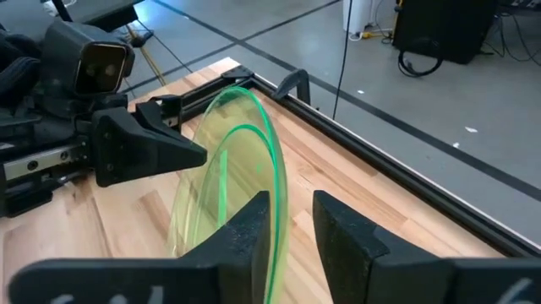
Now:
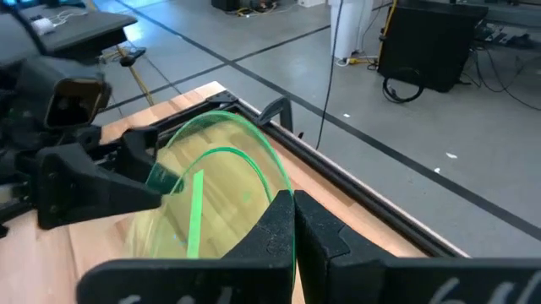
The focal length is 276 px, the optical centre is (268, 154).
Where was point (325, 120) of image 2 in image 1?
[339, 97]
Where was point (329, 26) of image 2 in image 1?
[340, 0]
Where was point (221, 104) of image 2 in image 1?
[237, 79]
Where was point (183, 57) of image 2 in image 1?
[192, 37]
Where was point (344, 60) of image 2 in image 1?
[357, 34]
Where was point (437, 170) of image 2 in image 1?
[456, 144]
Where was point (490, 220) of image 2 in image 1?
[512, 195]
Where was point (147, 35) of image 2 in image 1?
[154, 16]
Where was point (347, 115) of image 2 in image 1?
[361, 91]
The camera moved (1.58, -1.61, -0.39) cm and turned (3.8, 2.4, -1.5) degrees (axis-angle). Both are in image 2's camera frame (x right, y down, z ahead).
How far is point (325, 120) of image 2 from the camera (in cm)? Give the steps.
Match in image 1: (339, 97)
Lens distortion: small
Corrected for the turn = (339, 97) rotated by (-3.8, -2.4, 1.5) degrees = (327, 118)
Disparity in x = 327 - 325 = 2 px, too small to triangulate
Depth ≈ 212.1 cm
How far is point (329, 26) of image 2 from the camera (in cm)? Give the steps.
Match in image 1: (340, 0)
Lens distortion: small
Corrected for the turn = (340, 0) rotated by (-3.8, -2.4, 1.5) degrees = (329, 26)
Disparity in x = 329 - 329 = 0 px, too small to triangulate
Depth ≈ 366.4 cm
